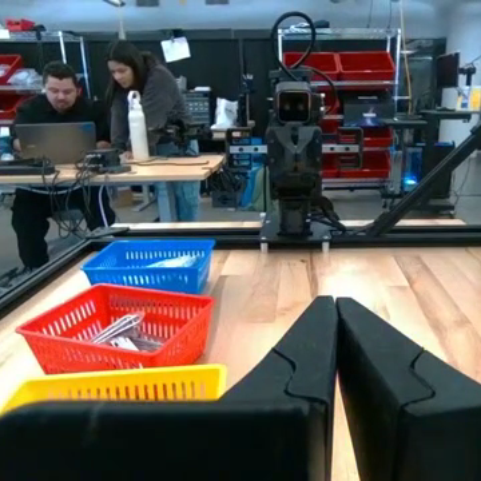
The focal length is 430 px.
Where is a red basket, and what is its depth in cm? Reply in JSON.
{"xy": [51, 346], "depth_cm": 38.3}
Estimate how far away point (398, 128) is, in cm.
385.6
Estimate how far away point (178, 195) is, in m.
2.837
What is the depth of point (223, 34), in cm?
383.3
